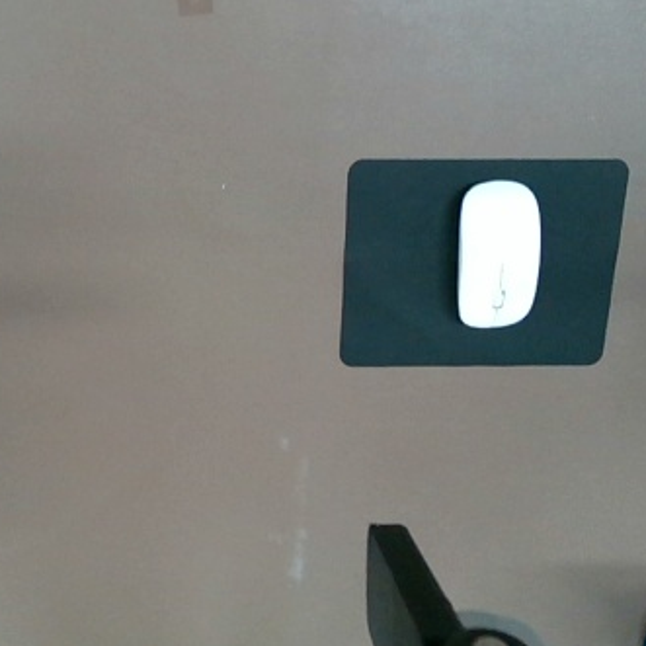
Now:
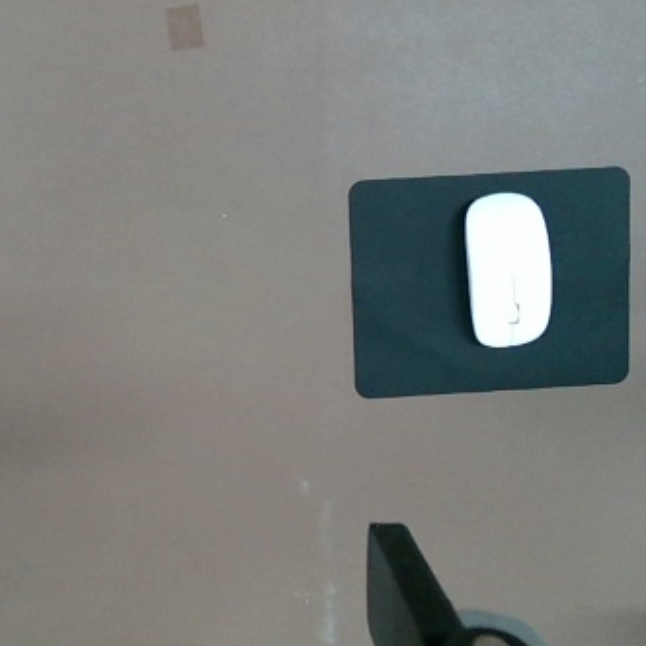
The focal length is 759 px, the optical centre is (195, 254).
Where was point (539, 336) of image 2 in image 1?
[521, 320]
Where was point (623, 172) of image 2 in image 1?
[623, 165]
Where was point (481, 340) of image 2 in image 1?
[464, 320]
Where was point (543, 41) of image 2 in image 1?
[560, 28]
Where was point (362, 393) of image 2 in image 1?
[345, 361]
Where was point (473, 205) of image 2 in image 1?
[470, 191]
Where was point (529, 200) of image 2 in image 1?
[526, 188]
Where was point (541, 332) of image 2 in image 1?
[523, 316]
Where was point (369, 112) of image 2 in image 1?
[376, 91]
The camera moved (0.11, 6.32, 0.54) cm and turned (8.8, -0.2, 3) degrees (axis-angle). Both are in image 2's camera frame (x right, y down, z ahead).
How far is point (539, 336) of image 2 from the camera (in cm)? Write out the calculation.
Same point in image 1: (521, 320)
Lens distortion: small
With the camera's turn undone = (521, 320) rotated by (-8.8, 0.2, -3) degrees = (538, 422)
Shift in y = 422 - 336 = 86 px
Pixels from centre = 422 - 254 = 168 px
Depth = (focal length * move down - pixels from centre * move ahead) / shift = (759 * 6.32 - 168 * 0.54) / 86 = (4796.88 - 90.72) / 86 = 4706.16 / 86 = 54.7 cm
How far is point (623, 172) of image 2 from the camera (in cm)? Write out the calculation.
Same point in image 1: (623, 165)
Lens distortion: small
With the camera's turn undone = (623, 165) rotated by (-8.8, 0.2, -3) degrees = (621, 260)
Shift in y = 260 - 172 = 88 px
Pixels from centre = 260 - 254 = 6 px
Depth = (focal length * move down - pixels from centre * move ahead) / shift = (759 * 6.32 - 6 * 0.54) / 88 = (4796.88 - 3.24) / 88 = 4793.64 / 88 = 54.5 cm
